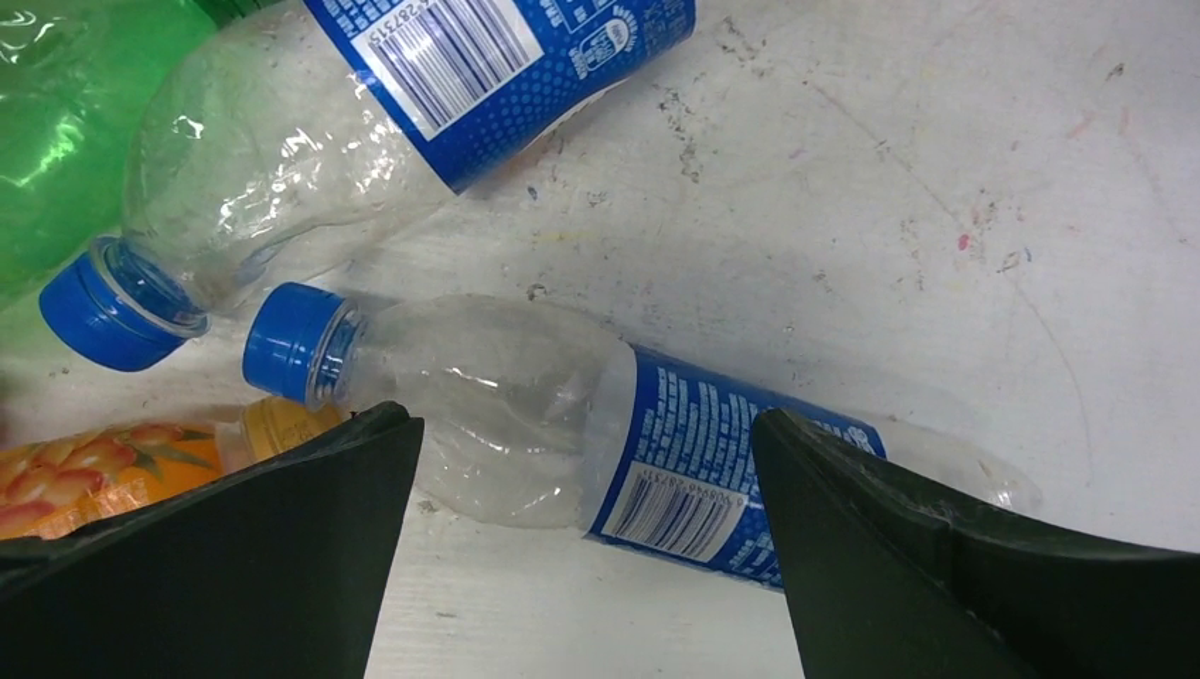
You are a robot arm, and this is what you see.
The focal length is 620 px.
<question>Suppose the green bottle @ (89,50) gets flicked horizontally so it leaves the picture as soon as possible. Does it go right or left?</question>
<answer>Left</answer>
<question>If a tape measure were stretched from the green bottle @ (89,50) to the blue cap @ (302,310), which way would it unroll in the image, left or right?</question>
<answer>Right</answer>
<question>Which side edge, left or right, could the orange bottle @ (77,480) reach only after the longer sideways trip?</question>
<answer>Right</answer>
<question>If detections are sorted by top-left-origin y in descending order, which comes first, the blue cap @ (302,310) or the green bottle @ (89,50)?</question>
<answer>The blue cap</answer>
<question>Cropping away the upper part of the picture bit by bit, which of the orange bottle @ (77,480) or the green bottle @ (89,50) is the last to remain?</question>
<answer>The orange bottle</answer>
